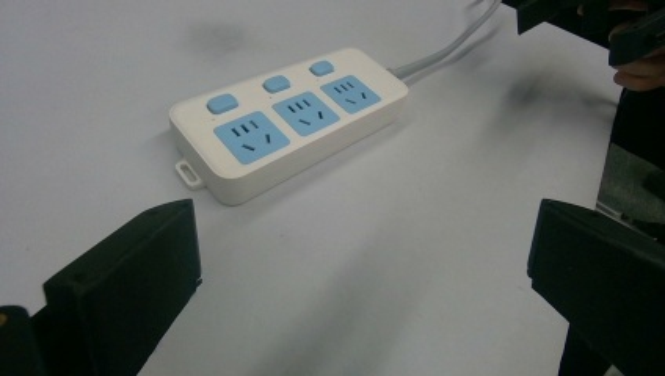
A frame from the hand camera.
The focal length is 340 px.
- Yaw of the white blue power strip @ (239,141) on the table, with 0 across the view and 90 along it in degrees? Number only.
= 41
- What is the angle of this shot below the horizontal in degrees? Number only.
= 52
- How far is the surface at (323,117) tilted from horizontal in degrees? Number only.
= 2
